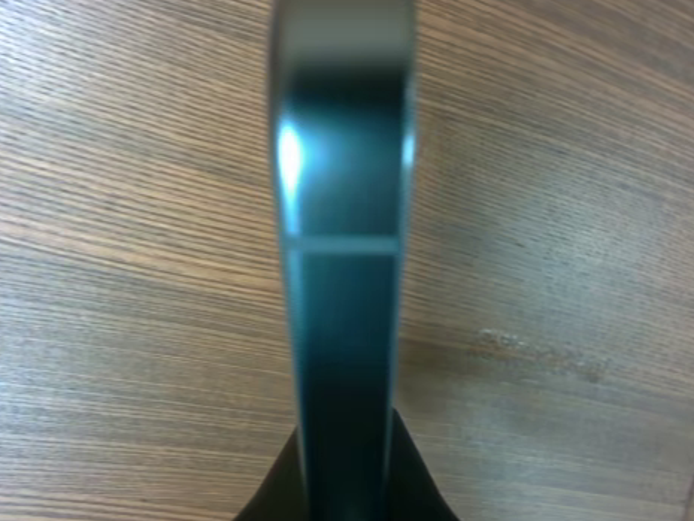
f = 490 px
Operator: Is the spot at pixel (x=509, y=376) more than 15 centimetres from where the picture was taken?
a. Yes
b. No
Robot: a.
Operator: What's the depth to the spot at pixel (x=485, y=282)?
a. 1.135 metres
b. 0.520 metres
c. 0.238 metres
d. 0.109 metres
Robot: c.
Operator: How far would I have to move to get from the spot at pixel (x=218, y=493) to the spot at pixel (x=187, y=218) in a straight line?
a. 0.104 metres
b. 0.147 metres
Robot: b.
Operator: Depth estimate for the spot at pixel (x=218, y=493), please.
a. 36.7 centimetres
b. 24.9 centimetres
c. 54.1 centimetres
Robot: b.
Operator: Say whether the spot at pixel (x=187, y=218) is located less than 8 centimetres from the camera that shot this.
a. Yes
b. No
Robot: b.
